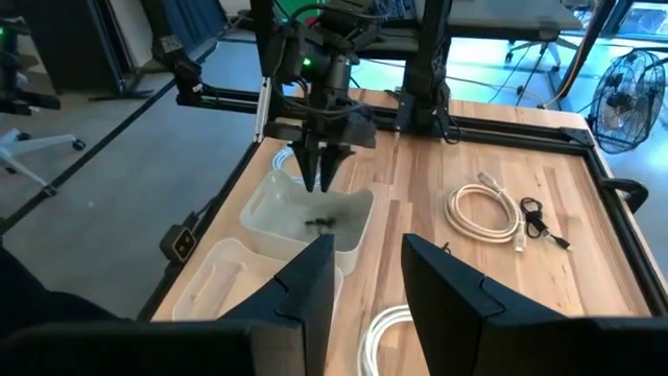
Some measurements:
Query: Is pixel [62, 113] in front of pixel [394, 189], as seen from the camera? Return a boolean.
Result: false
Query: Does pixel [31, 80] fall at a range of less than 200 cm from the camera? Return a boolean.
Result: false
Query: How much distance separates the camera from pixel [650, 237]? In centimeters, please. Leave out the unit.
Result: 171
